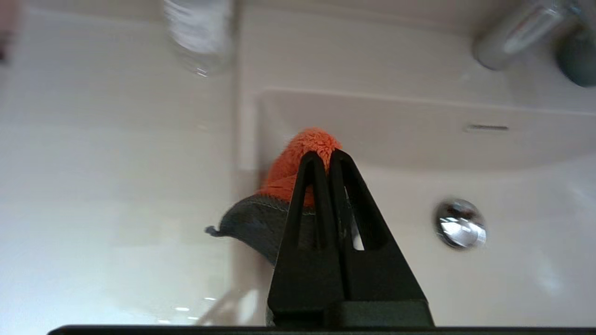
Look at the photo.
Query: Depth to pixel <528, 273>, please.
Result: 393 millimetres
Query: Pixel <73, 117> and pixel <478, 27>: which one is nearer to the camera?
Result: pixel <73, 117>
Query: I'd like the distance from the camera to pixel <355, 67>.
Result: 323 millimetres
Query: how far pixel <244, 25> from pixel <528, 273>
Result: 468 millimetres
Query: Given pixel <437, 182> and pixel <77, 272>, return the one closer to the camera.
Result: pixel <77, 272>
